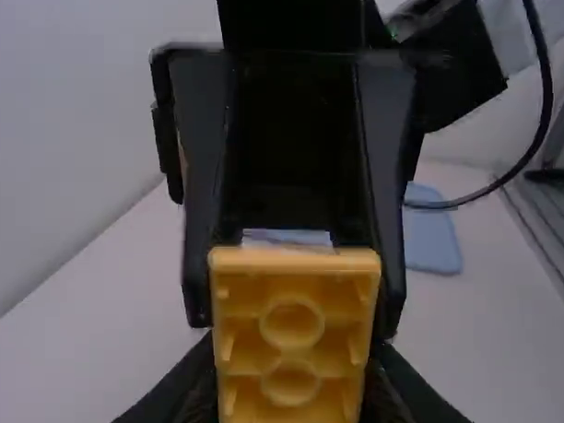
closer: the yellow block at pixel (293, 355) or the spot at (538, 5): the yellow block at pixel (293, 355)
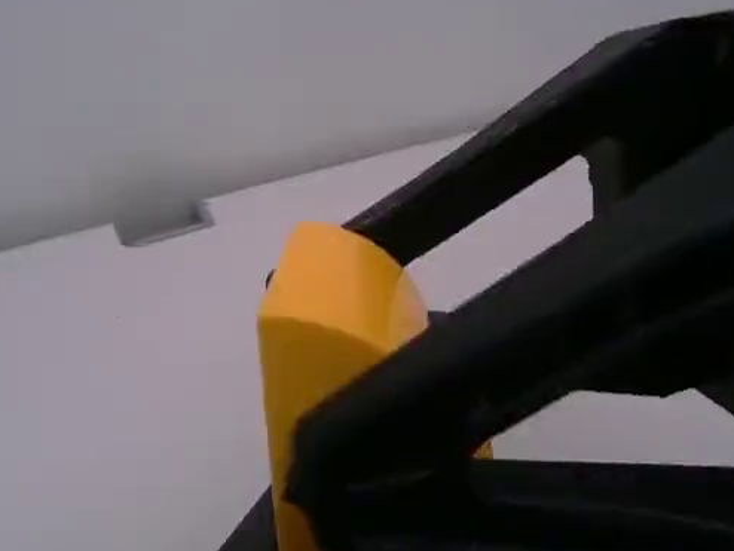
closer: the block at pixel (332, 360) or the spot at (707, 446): the block at pixel (332, 360)
